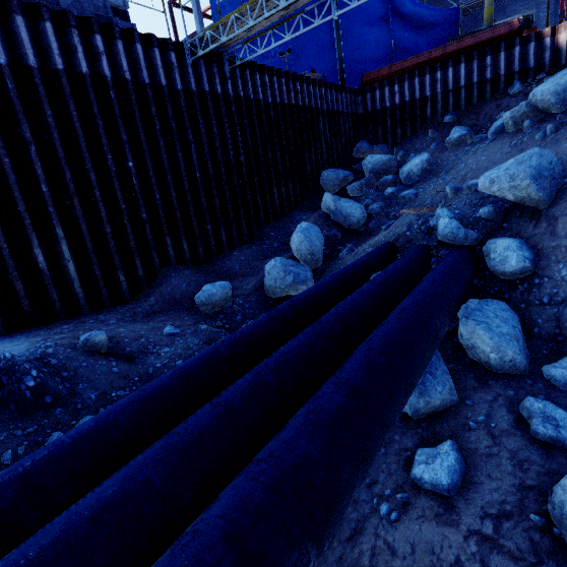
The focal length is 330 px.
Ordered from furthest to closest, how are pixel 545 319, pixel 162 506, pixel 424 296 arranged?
pixel 545 319
pixel 424 296
pixel 162 506

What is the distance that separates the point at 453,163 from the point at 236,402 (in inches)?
483

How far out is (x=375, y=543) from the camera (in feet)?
9.55

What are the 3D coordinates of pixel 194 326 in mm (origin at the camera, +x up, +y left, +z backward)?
(-904, 1891, -7025)

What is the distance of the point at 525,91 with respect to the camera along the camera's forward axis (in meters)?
12.6

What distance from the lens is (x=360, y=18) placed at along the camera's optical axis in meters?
21.1

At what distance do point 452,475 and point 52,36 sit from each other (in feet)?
33.6

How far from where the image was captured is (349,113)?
16.6 metres

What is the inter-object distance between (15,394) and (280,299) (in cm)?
536

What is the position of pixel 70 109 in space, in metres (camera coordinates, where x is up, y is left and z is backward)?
(3.87, 4.70, -7.11)

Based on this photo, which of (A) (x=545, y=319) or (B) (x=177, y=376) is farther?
(A) (x=545, y=319)

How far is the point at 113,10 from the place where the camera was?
8231mm

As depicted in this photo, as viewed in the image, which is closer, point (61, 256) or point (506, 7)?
point (61, 256)

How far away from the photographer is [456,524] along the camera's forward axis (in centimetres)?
280

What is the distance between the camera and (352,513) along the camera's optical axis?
322cm

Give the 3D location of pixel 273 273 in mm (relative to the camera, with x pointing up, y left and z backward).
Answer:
(262, 237, -8198)

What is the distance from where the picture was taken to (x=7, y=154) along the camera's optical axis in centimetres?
640

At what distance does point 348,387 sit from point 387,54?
25.1 m

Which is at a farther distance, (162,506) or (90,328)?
(90,328)

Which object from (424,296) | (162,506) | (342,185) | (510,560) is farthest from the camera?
(342,185)

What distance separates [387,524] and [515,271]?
14.9 feet

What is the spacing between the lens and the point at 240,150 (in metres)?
11.0

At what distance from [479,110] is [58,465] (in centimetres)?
1783
